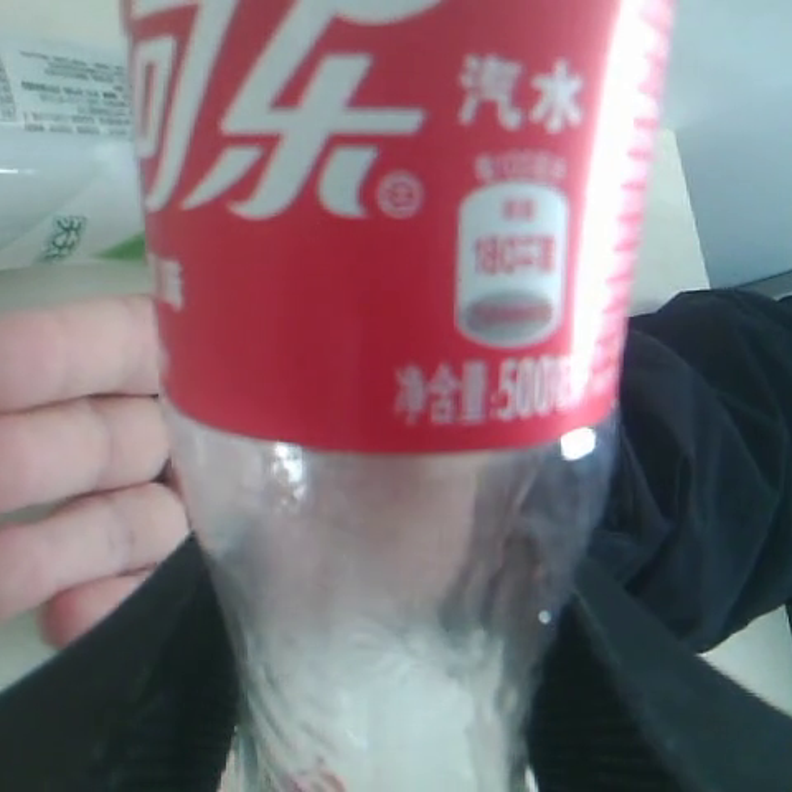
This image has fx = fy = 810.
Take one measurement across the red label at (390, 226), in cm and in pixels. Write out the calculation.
True size: about 4.5 cm
Endpoints: (147, 226), (639, 226)
Size in pixels = 639 - 147 = 492 px
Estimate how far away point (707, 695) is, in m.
0.074
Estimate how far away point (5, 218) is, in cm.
17.2
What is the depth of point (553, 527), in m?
0.080
